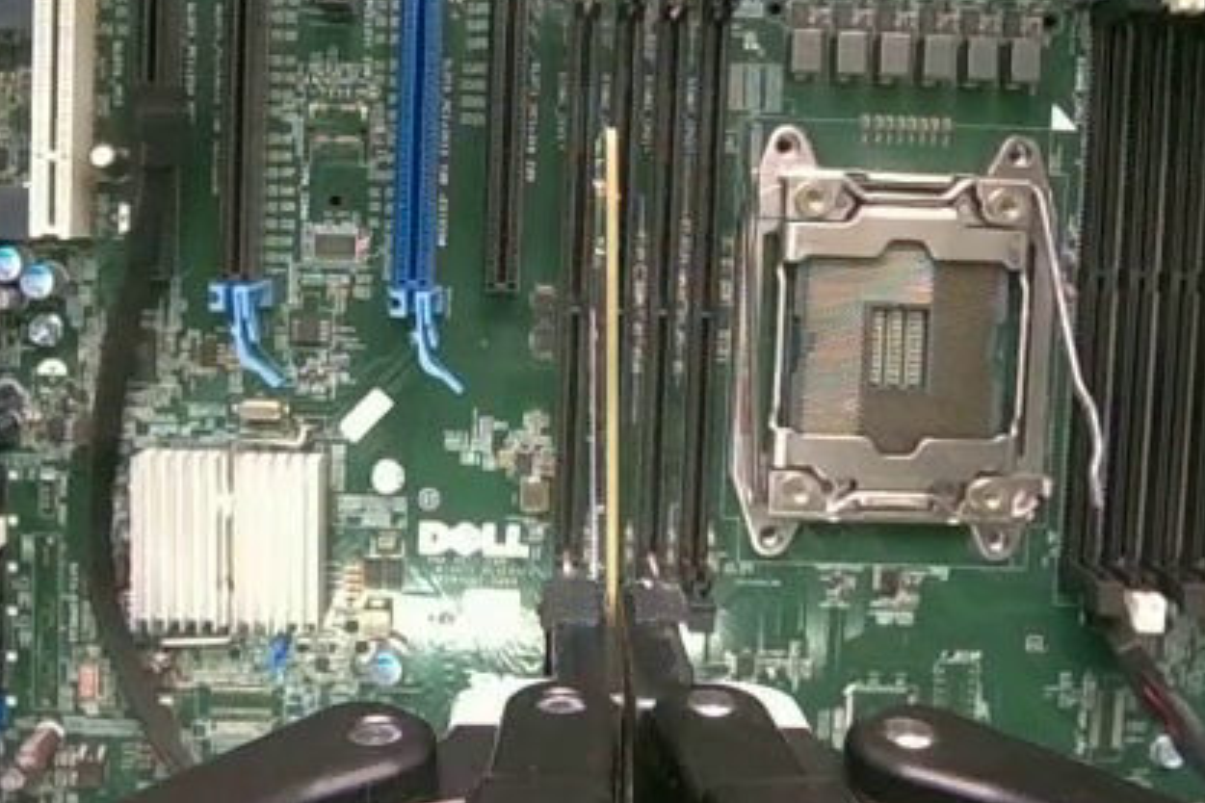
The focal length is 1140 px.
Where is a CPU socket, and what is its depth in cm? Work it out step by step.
Position in the image: (897, 298)
Edge pixels: (886, 520), (900, 174)
Size in the image = √((900 − 886)² + (520 − 174)²) = 346 px
True size ≈ 8.3 cm
Distance from the camera = focal length × true size ÷ size in the image = 1140 × 8.3 ÷ 346 = 27.3 cm
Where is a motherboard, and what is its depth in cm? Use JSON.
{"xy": [634, 82], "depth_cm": 26.8}
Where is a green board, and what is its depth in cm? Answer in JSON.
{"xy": [865, 619], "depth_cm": 27.8}
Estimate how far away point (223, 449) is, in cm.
27.1
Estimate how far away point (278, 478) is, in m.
0.27
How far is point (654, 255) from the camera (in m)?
0.27
